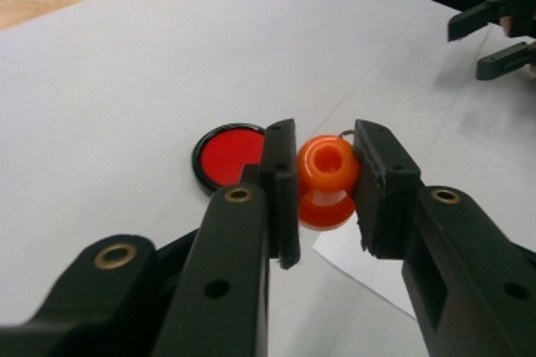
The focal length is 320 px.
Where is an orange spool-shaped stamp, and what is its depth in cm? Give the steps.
Pixel: (326, 161)
Opposite edges: (328, 136), (328, 228)
Size in the image = 228 - 136 = 92 px
Real size: about 3.0 cm
Depth = focal length * real size / size in the image = 320 * 3.0 / 92 = 10.4 cm
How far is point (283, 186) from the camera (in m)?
0.082
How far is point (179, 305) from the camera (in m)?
0.050
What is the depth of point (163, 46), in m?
0.316
